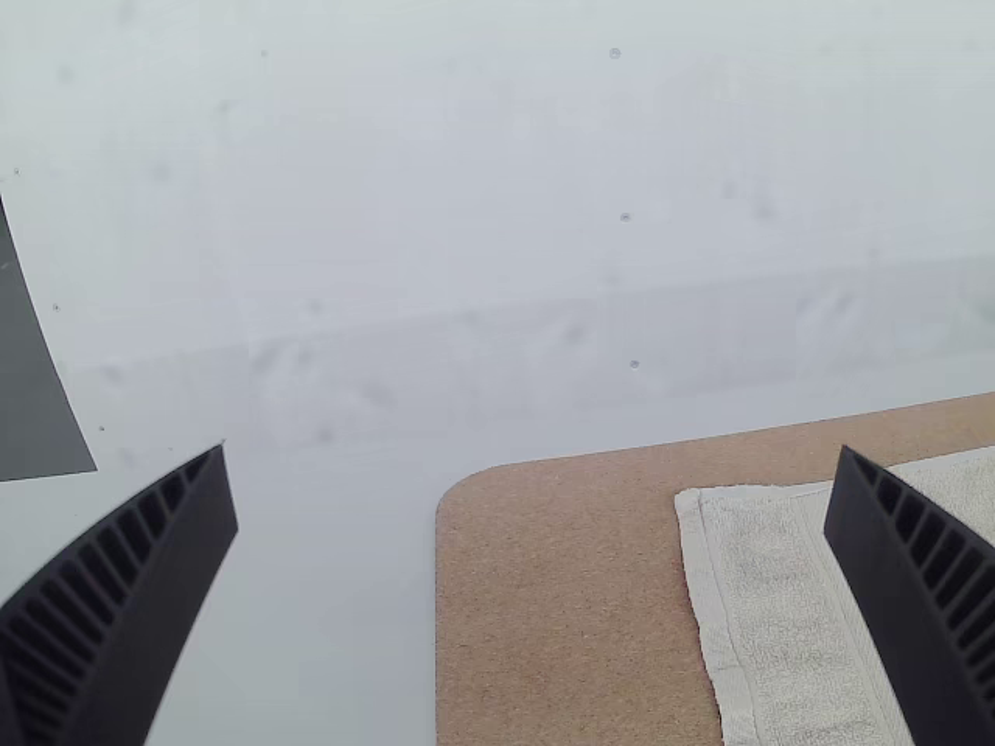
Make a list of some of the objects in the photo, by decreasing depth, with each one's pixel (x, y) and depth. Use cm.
dark gray sheet: [41, 435], 86.5 cm
brown cork board: [565, 617], 36.8 cm
white cloth towel: [789, 653], 33.3 cm

